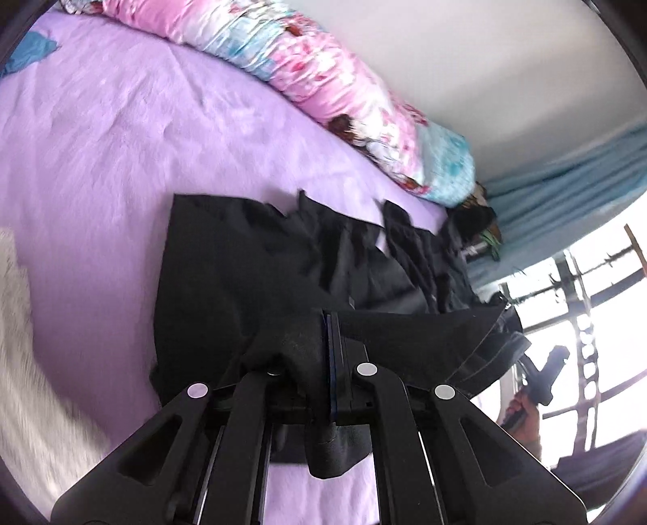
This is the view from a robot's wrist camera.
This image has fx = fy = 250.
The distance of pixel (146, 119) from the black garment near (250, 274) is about 33 cm.
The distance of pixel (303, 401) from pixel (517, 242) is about 154 cm.
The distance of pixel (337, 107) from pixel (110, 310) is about 69 cm.
